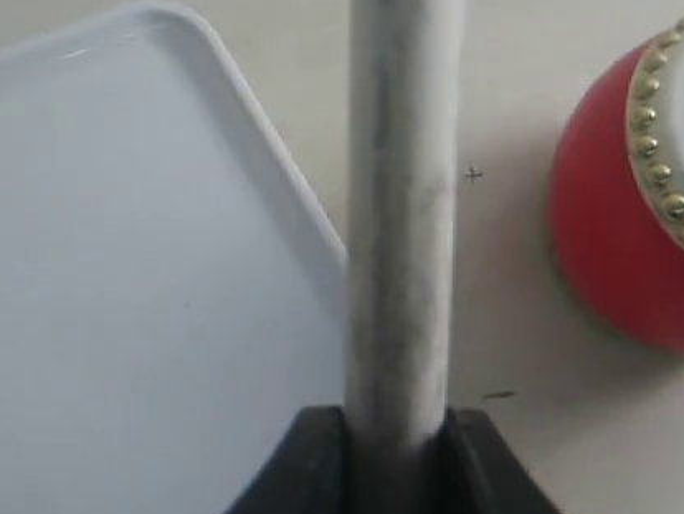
**Question:** What's the depth to the spot at (x=63, y=346)? A rough figure will do. Reply in plain English.
**Answer:** About 34 centimeters from the camera.

**Question:** What's the range from the camera to the spot at (x=156, y=425)? A rough figure will do. Reply in plain English.
**Answer:** 33 centimeters or so.

**Question:** How far away does the spot at (x=631, y=342) sit from the point where this was shot? A rough figure will do. Reply in plain English.
**Answer:** The camera is 37 centimeters from the spot at (x=631, y=342).

**Question:** Is the spot at (x=620, y=85) in excess of 50 centimeters from the lens?
**Answer:** nope

**Question:** Need depth of the spot at (x=301, y=491) from the camera. A rough figure will do. Reply in plain English.
**Answer:** It's 9 centimeters away.

**Question:** Please give distance of the spot at (x=179, y=169) from the spot at (x=113, y=63). A rough figure will do. Reply in plain English.
**Answer:** About 6 centimeters.

**Question:** Where along the depth axis is the spot at (x=179, y=169), counting from the camera? A rough figure will do. Reply in plain English.
**Answer:** About 37 centimeters.

**Question:** 30 centimeters — is the spot at (x=113, y=63) closer than that to the camera?
**Answer:** nope

